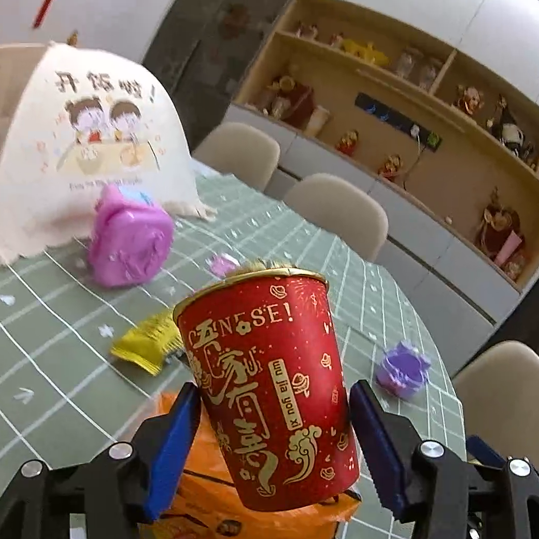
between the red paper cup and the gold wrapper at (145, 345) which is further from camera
the gold wrapper
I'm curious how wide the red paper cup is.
about 50 millimeters
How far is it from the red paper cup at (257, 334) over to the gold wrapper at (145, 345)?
about 170 millimeters
